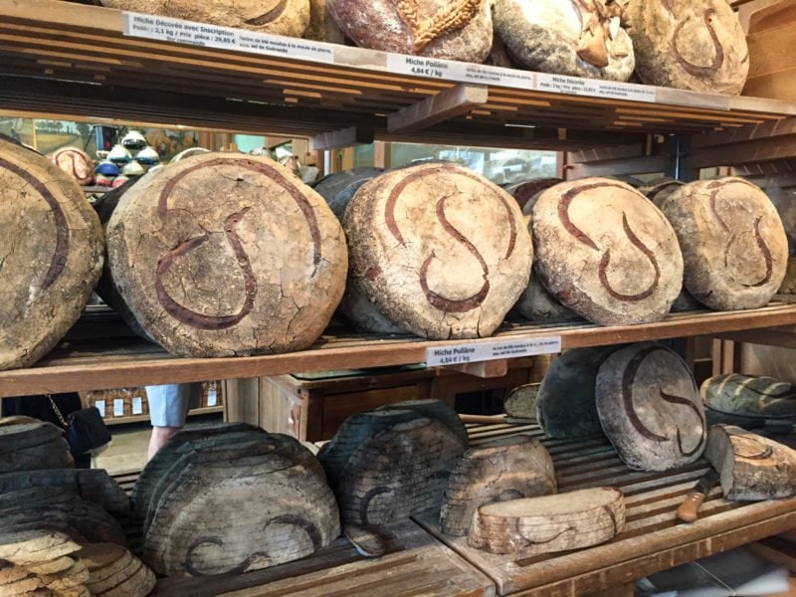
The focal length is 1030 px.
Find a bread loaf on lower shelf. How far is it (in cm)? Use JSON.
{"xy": [549, 521], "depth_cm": 150.0}
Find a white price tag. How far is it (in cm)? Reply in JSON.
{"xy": [491, 350], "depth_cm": 145.6}
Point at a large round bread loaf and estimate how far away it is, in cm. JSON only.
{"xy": [226, 257], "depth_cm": 132.1}
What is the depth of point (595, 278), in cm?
158.8
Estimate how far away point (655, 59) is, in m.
1.726
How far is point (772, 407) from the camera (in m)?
2.151
